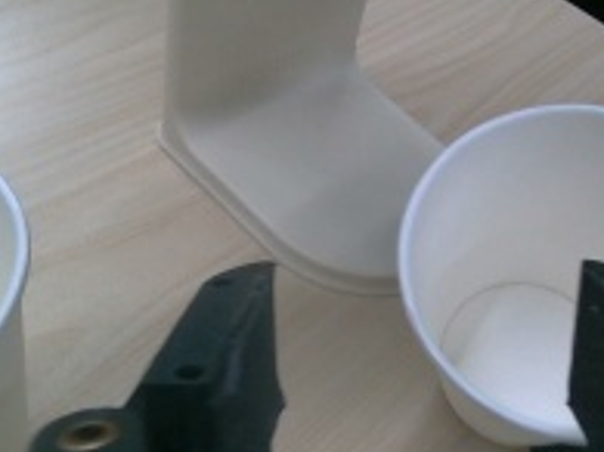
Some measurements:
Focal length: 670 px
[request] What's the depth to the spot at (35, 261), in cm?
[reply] Roughly 24.0cm.
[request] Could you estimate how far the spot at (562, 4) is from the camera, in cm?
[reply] Roughly 44.9cm.
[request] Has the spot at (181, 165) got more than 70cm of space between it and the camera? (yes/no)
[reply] No.
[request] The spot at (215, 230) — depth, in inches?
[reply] Roughly 10.4in.
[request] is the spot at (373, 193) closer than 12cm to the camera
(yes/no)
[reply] No.
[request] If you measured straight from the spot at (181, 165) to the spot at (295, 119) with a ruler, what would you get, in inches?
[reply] Roughly 2.1in.
